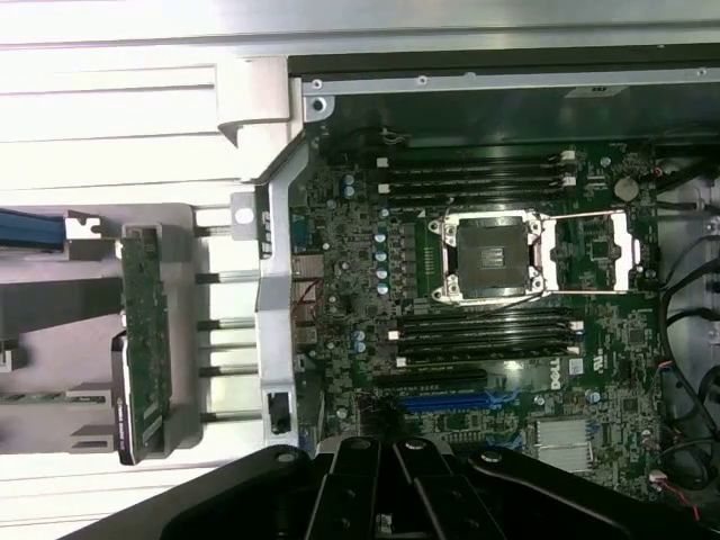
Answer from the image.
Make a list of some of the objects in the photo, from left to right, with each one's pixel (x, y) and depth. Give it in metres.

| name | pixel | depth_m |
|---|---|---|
| blue plastic part | [17, 230] | 0.287 |
| green motherboard | [141, 361] | 0.308 |
| blue plastic part | [299, 226] | 0.351 |
| black cable | [380, 131] | 0.304 |
| green motherboard | [467, 298] | 0.362 |
| blue plastic part | [486, 399] | 0.361 |
| blue plastic part | [515, 443] | 0.363 |
| black cable | [701, 459] | 0.364 |
| black cable | [705, 167] | 0.377 |
| black cable | [710, 315] | 0.381 |
| black cable | [712, 266] | 0.324 |

